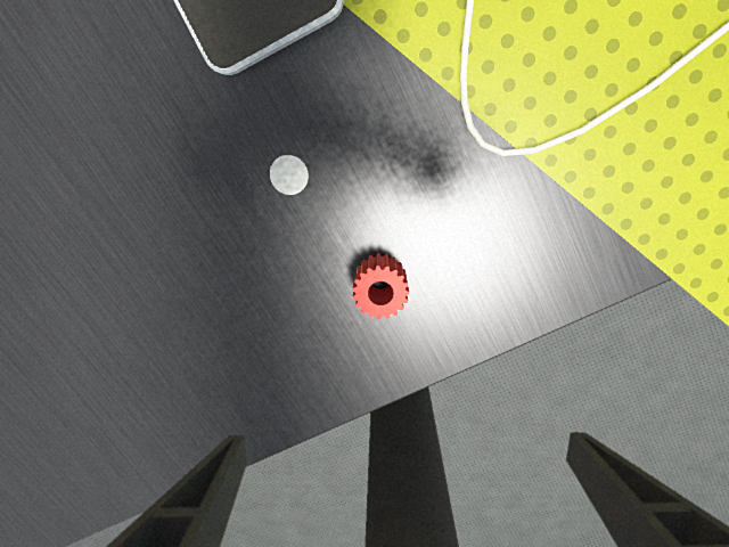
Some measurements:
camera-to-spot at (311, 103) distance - 201 mm
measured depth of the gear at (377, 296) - 218 mm
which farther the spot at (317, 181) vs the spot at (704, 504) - the spot at (704, 504)
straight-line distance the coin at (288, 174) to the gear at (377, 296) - 78 mm
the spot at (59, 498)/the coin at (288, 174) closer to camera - the coin at (288, 174)
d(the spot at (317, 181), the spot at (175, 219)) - 80 mm
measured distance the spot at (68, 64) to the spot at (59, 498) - 281 mm
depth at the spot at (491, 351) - 239 mm
